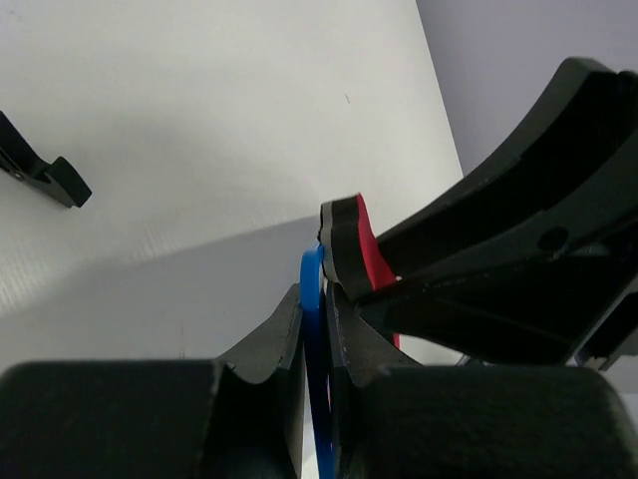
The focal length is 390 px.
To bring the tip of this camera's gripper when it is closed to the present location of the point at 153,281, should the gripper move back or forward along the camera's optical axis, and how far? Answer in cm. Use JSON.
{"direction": "forward", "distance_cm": 12.8}

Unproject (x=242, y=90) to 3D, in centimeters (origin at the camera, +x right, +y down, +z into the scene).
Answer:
(-7.5, -14.8, 37.1)

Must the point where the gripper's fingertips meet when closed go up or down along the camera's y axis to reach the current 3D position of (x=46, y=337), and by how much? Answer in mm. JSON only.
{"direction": "down", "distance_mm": 37}

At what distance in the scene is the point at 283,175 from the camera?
0.39m

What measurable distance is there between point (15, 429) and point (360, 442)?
0.04 meters

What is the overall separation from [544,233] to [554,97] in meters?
0.06

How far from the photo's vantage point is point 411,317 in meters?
0.15

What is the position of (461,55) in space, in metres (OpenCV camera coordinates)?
(0.262, -0.357, 0.728)

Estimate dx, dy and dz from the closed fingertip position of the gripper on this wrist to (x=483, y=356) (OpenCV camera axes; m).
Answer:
(0.064, 0.025, 0.001)

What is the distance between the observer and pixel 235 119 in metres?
0.36

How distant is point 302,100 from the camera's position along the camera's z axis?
43.5cm

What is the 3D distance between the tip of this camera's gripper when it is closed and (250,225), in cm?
20.7

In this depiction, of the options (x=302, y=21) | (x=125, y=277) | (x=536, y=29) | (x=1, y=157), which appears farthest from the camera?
(x=536, y=29)

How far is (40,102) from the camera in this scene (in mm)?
245

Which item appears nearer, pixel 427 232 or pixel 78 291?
pixel 427 232

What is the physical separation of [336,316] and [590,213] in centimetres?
7.9

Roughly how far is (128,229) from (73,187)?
4.9 centimetres

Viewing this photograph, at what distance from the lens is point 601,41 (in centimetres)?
59.8

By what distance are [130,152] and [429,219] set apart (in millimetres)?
225

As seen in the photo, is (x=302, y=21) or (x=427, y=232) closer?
(x=427, y=232)

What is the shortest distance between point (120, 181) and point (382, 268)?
0.21 meters

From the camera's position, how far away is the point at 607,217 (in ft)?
0.35

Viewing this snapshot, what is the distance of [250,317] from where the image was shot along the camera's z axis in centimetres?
32.9

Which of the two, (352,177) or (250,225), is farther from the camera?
(352,177)

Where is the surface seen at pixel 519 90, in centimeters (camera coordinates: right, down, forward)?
(35.0, -27.5, 68.4)

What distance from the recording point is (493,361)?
0.15 meters

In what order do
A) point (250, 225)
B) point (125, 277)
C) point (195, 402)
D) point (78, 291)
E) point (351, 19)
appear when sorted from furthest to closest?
point (351, 19) > point (250, 225) > point (125, 277) > point (78, 291) > point (195, 402)
